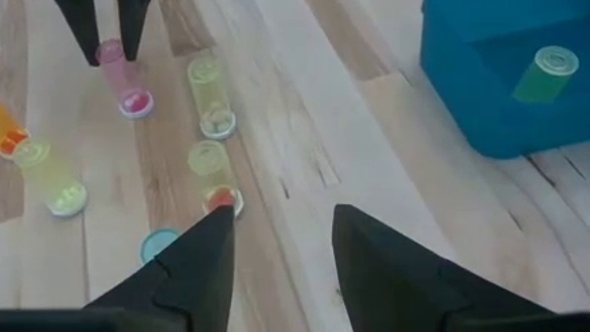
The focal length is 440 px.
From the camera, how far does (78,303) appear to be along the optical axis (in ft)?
0.84

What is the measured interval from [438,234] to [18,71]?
0.37 meters

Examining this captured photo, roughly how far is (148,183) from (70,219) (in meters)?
0.06

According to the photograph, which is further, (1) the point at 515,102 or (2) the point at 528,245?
(2) the point at 528,245

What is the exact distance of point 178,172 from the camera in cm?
30.5

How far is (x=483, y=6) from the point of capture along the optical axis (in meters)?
0.34

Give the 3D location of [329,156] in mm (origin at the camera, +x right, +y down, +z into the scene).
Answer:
(23, -7, 312)

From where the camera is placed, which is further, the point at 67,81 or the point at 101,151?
the point at 67,81

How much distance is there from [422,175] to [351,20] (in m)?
0.16

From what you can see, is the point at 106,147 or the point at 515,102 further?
the point at 106,147

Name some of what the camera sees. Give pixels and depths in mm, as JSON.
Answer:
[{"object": "green bottle", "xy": [544, 73], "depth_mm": 267}]

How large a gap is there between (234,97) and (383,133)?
0.12m

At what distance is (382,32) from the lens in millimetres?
375

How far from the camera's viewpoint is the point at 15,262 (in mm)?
270

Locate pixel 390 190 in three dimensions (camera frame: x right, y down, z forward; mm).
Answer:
(61, 16, 297)

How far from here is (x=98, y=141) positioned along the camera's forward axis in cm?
32.0

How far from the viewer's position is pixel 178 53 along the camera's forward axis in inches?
14.51

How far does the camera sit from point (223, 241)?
3.28 inches
